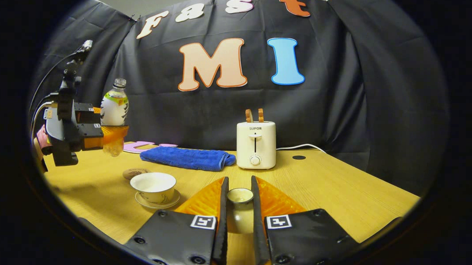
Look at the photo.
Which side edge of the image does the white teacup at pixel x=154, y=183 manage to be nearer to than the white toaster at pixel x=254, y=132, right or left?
left
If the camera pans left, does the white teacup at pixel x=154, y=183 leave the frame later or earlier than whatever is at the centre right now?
later
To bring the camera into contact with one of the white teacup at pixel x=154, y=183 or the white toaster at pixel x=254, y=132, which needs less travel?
the white teacup
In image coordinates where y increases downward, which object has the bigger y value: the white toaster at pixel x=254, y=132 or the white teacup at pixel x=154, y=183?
the white teacup
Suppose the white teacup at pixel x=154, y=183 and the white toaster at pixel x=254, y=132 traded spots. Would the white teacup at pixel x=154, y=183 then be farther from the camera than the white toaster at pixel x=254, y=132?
yes
